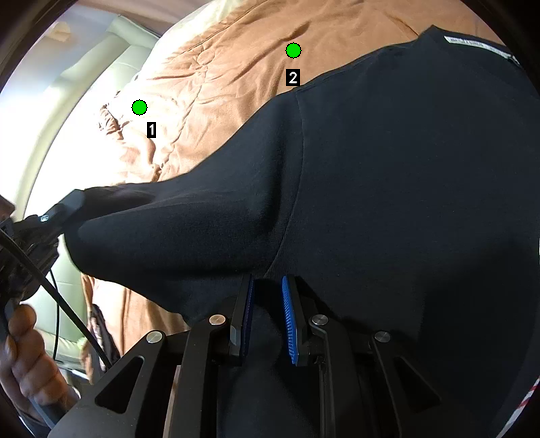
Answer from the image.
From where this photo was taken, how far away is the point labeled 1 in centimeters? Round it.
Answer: The z-distance from the camera to the point labeled 1 is 43 centimeters.
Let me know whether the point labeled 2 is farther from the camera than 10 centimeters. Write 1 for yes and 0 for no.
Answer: 1
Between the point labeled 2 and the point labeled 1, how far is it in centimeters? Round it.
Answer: The direct distance between the point labeled 1 and the point labeled 2 works out to 46 centimeters.
